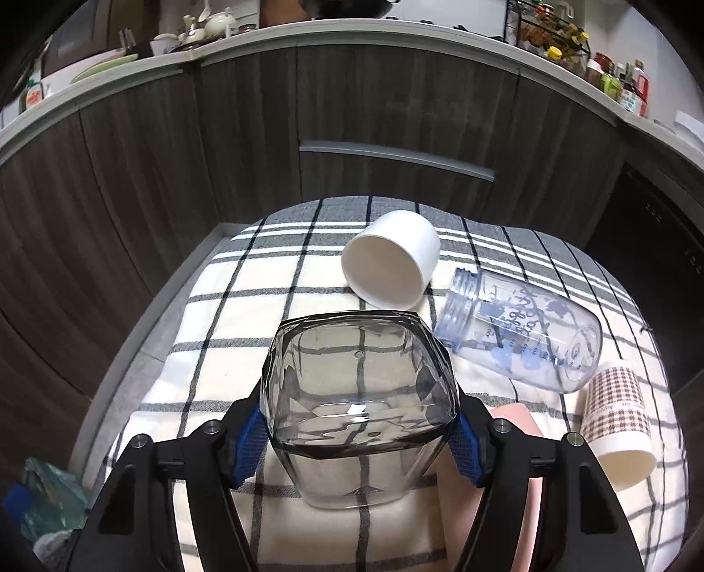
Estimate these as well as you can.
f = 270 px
<question>When you look at this photo, can you tell me which of the two, the surface at column 550, row 172 or the checked cloth seen at column 211, row 335, is positioned farther away from the camera that took it?</question>
<answer>surface at column 550, row 172</answer>
<question>When you look at this photo, can you tell me which of the two, the surface at column 338, row 128 or the surface at column 245, row 392, is positioned farther away from the camera that took it?</question>
<answer>surface at column 338, row 128</answer>
<question>When you look at this photo, can you tell me which of the two, the surface at column 300, row 518 or the surface at column 440, row 213, is positioned farther away from the camera that took it?</question>
<answer>surface at column 440, row 213</answer>
